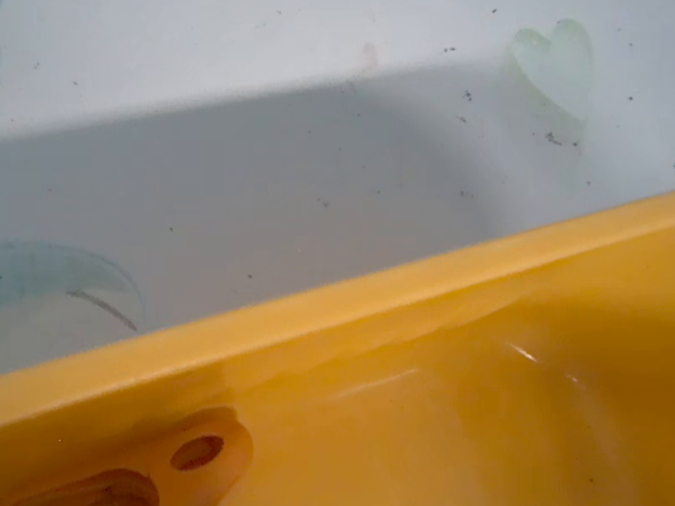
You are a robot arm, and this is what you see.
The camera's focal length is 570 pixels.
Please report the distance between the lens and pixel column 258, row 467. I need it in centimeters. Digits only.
13.5

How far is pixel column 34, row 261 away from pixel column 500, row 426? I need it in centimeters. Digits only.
13.3

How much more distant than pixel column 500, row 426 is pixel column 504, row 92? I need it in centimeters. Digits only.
3.8

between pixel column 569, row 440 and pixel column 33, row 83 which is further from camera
pixel column 569, row 440

